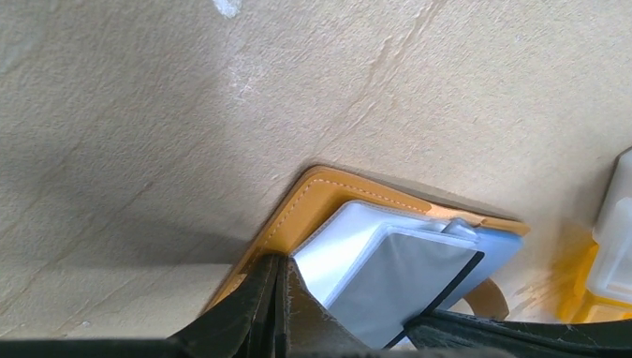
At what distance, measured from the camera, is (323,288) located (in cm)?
15.7

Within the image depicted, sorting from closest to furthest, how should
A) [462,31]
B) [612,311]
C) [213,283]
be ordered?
1. [462,31]
2. [213,283]
3. [612,311]

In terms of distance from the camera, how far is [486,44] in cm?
12.2

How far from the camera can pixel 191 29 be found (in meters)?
0.083

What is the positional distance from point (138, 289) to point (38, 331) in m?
0.034

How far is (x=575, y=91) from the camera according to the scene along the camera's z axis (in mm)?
157

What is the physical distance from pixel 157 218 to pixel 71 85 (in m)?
0.045

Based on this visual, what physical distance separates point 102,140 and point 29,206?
0.026 metres

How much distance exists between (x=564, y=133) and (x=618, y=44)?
0.040 metres

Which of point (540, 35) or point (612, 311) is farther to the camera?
point (612, 311)

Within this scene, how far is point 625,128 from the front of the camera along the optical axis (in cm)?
19.7

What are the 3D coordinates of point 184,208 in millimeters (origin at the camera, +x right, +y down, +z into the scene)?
(-38, 9, 115)

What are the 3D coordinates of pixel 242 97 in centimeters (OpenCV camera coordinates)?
(-1.8, -2.0, 9.9)

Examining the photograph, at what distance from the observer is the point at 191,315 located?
15.3 centimetres

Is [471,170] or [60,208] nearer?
[60,208]

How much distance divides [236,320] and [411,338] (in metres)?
0.145

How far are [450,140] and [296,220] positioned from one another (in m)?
0.063

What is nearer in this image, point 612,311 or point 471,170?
point 471,170

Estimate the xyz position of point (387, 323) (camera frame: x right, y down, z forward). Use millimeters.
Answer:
(34, 71, 194)

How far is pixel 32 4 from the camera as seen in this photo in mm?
69

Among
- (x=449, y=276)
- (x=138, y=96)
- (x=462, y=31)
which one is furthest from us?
(x=449, y=276)

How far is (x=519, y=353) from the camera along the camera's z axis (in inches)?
7.06

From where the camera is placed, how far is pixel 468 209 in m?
0.187
